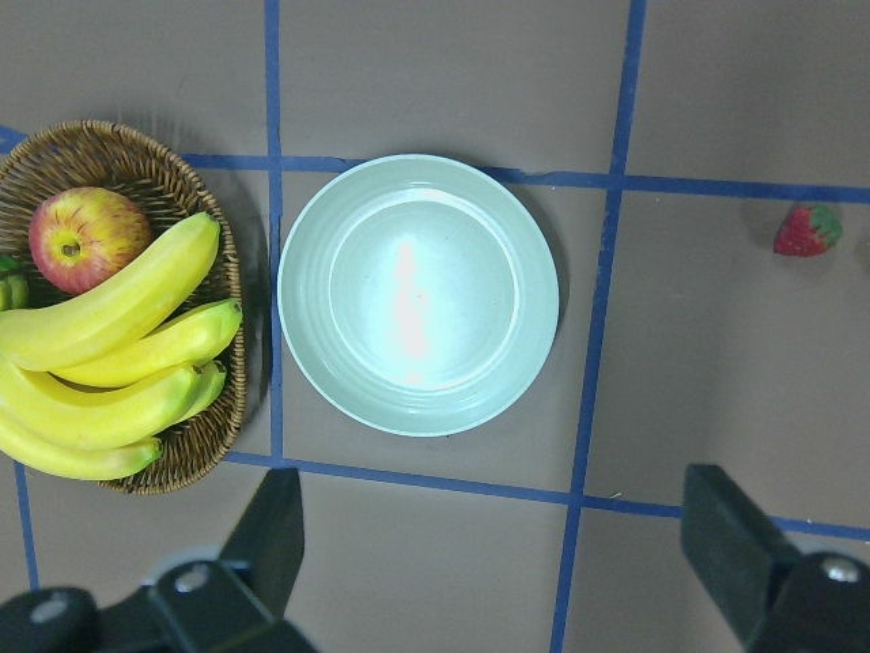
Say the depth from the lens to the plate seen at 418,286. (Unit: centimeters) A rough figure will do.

45 centimeters

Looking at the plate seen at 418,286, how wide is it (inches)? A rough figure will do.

8 inches

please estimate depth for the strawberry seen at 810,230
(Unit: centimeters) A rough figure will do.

38 centimeters

